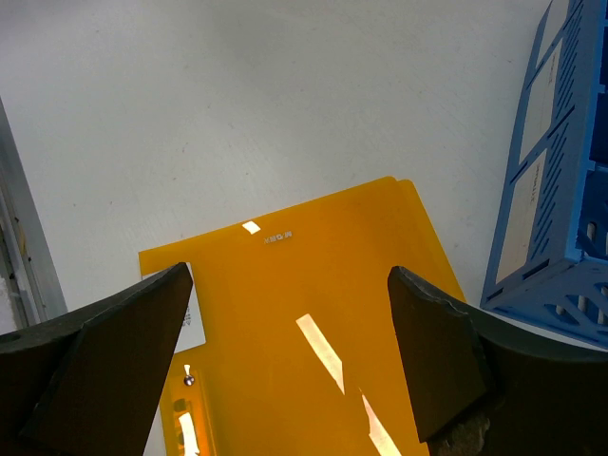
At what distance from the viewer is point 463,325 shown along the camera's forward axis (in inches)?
3.41

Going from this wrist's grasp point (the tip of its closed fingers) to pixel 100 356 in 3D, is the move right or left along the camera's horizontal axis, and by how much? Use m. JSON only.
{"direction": "left", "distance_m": 0.041}

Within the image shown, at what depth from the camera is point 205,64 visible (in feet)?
1.365

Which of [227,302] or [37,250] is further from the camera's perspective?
[37,250]

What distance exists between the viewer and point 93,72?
0.430m

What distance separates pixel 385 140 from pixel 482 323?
0.953ft

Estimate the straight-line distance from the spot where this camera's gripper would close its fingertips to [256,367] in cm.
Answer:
16.0

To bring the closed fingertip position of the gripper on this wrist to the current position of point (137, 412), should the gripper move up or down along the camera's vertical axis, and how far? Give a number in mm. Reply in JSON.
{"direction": "down", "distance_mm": 34}

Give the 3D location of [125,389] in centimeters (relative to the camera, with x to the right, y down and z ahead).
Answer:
(-4.7, 4.1, 9.8)

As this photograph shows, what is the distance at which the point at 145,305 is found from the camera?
10.9cm

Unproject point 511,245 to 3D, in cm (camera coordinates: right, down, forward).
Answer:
(14.4, 0.8, 25.7)

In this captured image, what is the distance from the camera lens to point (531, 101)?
31.3 cm

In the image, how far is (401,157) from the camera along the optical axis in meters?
0.346

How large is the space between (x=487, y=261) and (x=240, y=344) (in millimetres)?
210

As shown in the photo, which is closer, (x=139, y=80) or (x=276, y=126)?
(x=276, y=126)

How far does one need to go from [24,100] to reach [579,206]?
0.539 metres

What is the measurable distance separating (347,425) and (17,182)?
40.4 centimetres

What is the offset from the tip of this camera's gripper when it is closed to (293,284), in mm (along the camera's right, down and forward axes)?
(-3, 25, 156)

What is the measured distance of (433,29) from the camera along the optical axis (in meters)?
0.401

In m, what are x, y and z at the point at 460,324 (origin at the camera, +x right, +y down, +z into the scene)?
(0.037, 0.021, 0.087)

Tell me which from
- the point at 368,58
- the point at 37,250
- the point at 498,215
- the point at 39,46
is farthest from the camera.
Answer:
the point at 39,46

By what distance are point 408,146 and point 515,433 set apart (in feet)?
1.027

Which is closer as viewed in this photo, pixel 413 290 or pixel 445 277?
pixel 413 290

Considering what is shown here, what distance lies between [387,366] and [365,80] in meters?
0.280

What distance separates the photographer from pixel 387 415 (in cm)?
26.4

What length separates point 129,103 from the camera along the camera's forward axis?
1.331ft

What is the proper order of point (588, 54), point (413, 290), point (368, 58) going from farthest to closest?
point (368, 58), point (588, 54), point (413, 290)
